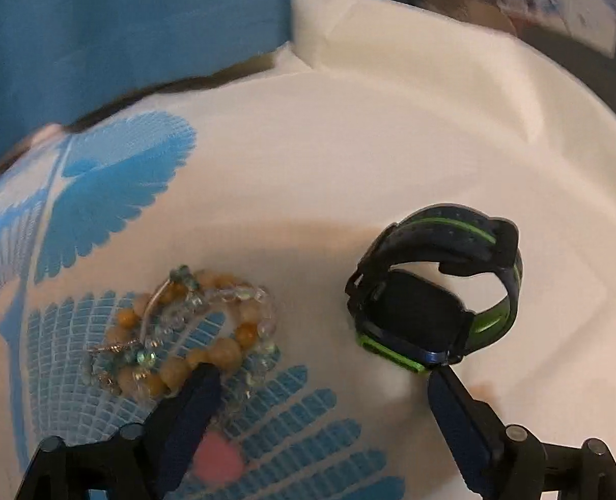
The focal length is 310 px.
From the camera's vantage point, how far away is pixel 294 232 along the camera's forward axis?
17.2 cm

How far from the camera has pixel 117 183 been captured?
0.223 m

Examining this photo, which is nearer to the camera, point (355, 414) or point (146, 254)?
point (355, 414)

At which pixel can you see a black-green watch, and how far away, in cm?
[435, 290], 12.8 cm

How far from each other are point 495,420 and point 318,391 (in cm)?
6.7

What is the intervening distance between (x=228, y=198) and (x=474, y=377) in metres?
0.172

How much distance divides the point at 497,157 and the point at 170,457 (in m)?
0.303

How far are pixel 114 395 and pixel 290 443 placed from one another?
3.21 inches

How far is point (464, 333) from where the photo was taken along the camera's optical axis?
11.2cm

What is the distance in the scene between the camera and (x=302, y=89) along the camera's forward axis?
34.0cm

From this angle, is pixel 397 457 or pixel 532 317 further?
pixel 532 317

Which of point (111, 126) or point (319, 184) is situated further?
point (111, 126)

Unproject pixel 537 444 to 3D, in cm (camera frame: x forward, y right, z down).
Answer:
(5.3, 6.0, 4.9)

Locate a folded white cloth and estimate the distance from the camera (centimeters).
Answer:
(424, 66), 29.5 centimeters

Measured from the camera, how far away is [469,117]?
0.278m

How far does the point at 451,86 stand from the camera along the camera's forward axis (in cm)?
28.4

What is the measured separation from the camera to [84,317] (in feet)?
0.451

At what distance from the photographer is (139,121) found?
313mm

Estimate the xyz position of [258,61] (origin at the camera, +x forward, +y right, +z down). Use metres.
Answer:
(0.382, -0.072, -0.268)
